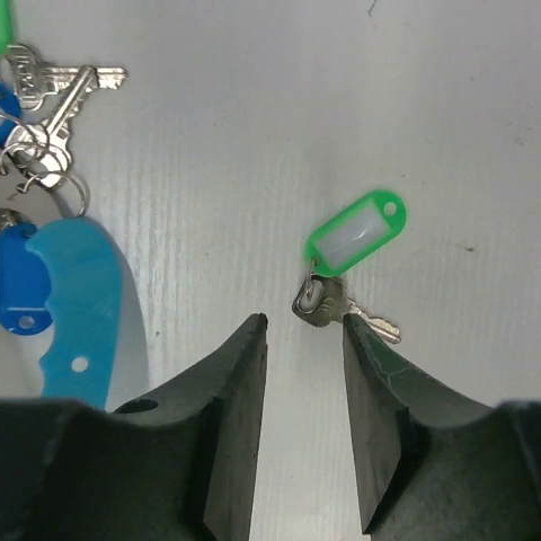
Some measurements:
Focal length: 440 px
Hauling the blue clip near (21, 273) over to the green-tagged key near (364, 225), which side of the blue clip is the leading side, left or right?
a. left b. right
b
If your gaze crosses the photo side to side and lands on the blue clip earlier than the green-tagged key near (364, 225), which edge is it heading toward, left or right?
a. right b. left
a
